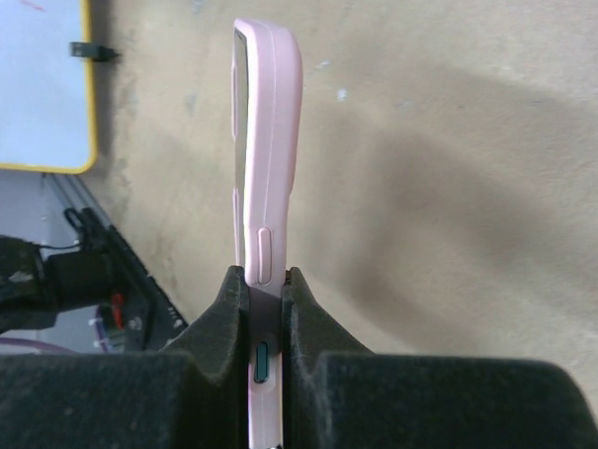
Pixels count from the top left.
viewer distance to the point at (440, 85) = 18.5 centimeters
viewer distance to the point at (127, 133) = 42.1 centimeters
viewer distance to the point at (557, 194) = 15.9 centimeters
